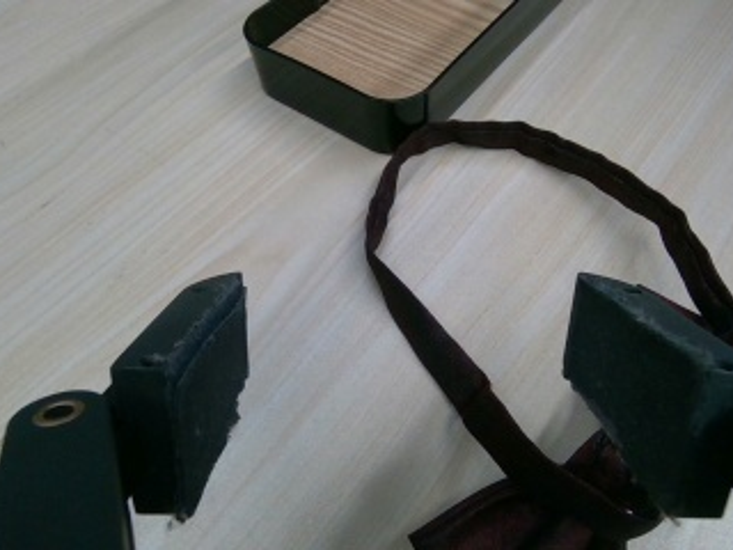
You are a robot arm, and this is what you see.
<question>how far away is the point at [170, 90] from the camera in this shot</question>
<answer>9.9 in.</answer>
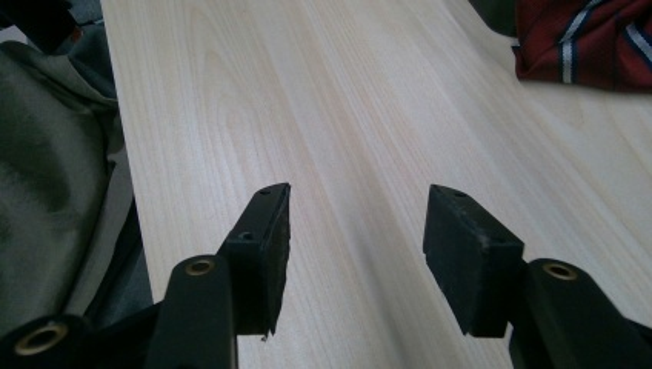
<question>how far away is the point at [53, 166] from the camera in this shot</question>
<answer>10.4 in.</answer>
